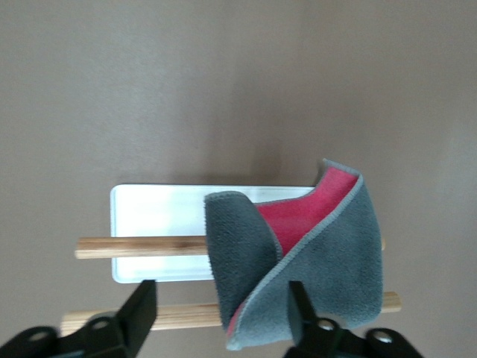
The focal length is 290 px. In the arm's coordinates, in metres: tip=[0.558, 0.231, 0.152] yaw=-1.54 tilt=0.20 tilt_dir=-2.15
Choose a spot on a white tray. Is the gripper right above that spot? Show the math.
White tray: at (144, 210)
Spot straight below the gripper: (218, 268)
Offset right in the picture: about -0.066 m
Offset up in the picture: about 0.006 m
Picture right, in the arm's axes = (cos(yaw), sin(yaw)) = (cos(-1.54), sin(-1.54)) = (0.031, -1.000)
Picture up, in the arm's axes = (-sin(yaw), cos(yaw)) = (1.000, 0.031)
Move = offset right * picture right + offset up * picture up = -0.066 * (0.031, -1.000) + 0.006 * (1.000, 0.031) = (0.004, 0.066) m
New position = tip + move = (0.558, 0.231) + (0.004, 0.066) = (0.562, 0.297) m
Distance to move = sqrt(0.004^2 + 0.066^2) = 0.066 m
Lined up (within 0.02 m)? 0.066 >= 0.02, so no
